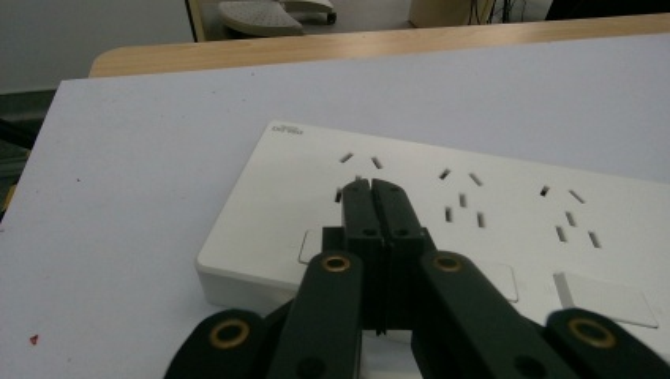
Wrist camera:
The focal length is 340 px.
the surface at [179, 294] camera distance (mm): 132
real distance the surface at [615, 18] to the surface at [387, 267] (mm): 571
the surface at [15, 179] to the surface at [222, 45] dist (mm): 1113
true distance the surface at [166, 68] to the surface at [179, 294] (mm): 226
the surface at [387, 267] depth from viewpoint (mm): 79
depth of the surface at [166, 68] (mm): 288
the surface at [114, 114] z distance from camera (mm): 206
